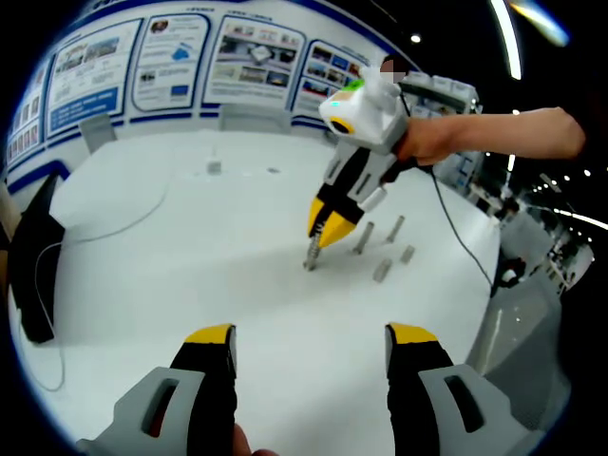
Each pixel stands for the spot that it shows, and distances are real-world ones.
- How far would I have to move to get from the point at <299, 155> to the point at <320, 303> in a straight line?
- 64.2 centimetres
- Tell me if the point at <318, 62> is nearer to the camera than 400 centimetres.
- Yes
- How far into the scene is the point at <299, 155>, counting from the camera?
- 74.2 centimetres
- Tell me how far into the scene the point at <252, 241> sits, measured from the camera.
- 28.8 centimetres
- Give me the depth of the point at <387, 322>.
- 22.5 centimetres
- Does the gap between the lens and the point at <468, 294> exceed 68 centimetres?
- No
